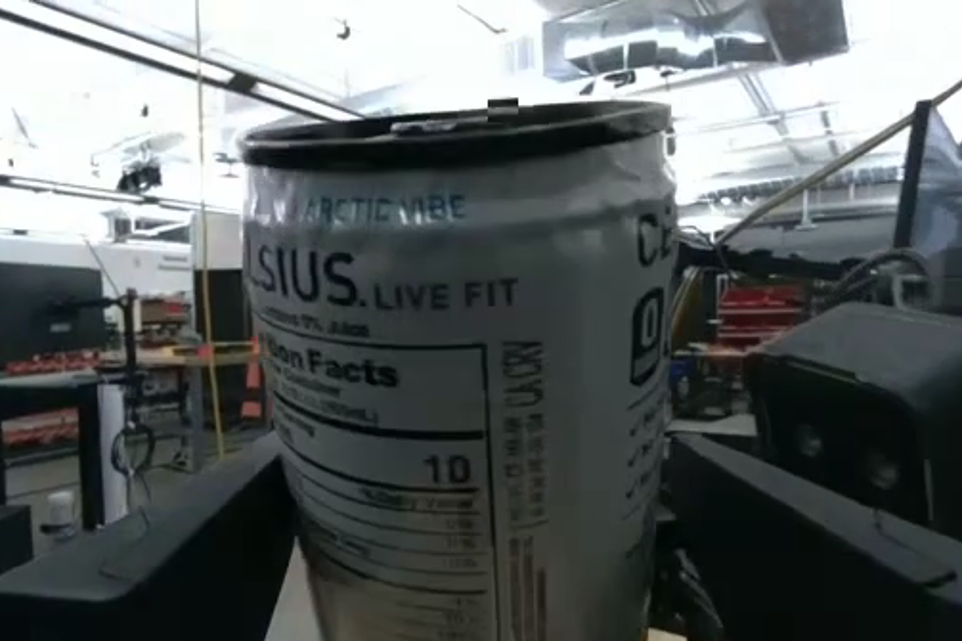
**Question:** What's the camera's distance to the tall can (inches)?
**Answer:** 2.5

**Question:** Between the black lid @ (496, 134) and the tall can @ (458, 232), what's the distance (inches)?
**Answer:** 0.4

